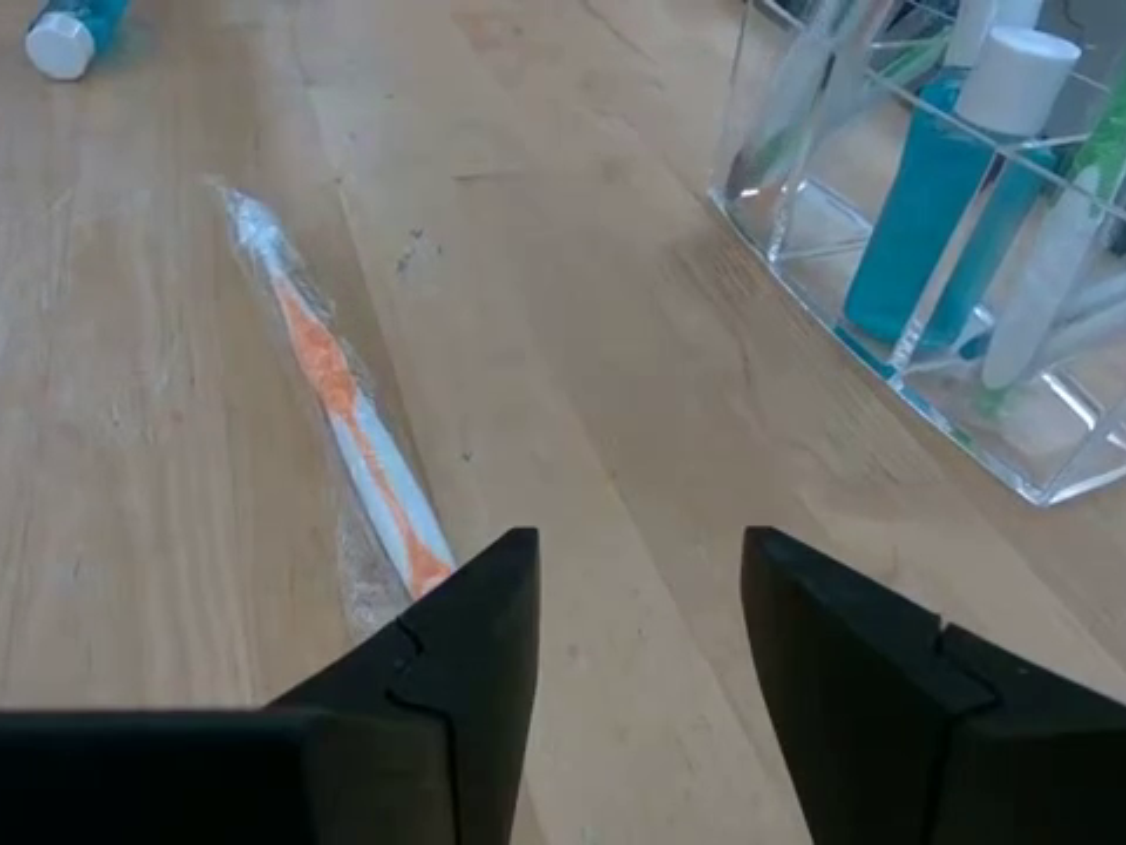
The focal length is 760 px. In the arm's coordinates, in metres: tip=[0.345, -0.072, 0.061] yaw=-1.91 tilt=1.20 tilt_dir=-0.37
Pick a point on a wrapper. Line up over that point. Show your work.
Wrapper: pixel (338, 423)
Where the gripper would land: (600, 759)
Offset right in the image ~ -0.068 m
Offset up in the image ~ 0.083 m
Image right, in the arm's axes = (cos(yaw), sin(yaw)) = (cos(-1.91), sin(-1.91)) = (-0.333, -0.943)
Image up, in the arm's axes = (-sin(yaw), cos(yaw)) = (0.943, -0.333)
Move = offset right * image right + offset up * image up = -0.068 * (-0.333, -0.943) + 0.083 * (0.943, -0.333) = (0.101, 0.036) m
New position = tip + move = (0.345, -0.072) + (0.101, 0.036) = (0.446, -0.036) m
Distance to move = sqrt(0.101**2 + 0.036**2) = 0.107 m
Already lined up (within 0.02 m)? 0.107 >= 0.02, so no
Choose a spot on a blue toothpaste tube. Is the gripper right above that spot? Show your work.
Blue toothpaste tube: pixel (904, 224)
Where the gripper would land: (600, 759)
Offset right in the image ~ 0.093 m
Offset up in the image ~ 0.142 m
Image right, in the arm's axes = (cos(yaw), sin(yaw)) = (cos(-1.91), sin(-1.91)) = (-0.333, -0.943)
Image up, in the arm's axes = (-sin(yaw), cos(yaw)) = (0.943, -0.333)
Move = offset right * image right + offset up * image up = 0.093 * (-0.333, -0.943) + 0.142 * (0.943, -0.333) = (0.103, -0.135) m
New position = tip + move = (0.345, -0.072) + (0.103, -0.135) = (0.448, -0.207) m
Distance to move = sqrt(0.103**2 + (-0.135)**2) = 0.170 m
Lined up (within 0.02 m)? 0.170 >= 0.02, so no
